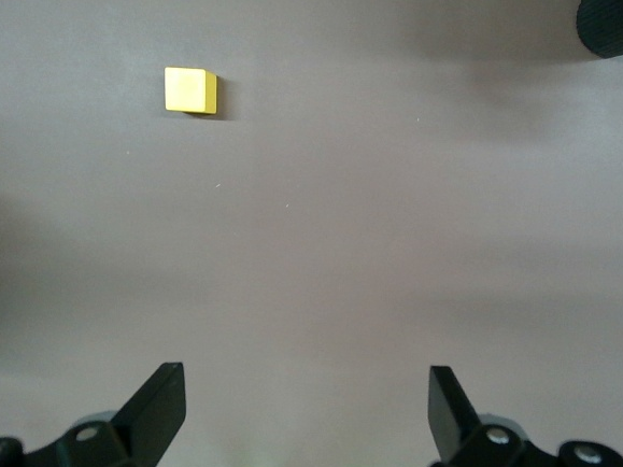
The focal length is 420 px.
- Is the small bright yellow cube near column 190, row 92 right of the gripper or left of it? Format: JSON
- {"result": "left"}
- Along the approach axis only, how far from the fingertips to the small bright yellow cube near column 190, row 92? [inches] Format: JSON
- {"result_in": 14.3}
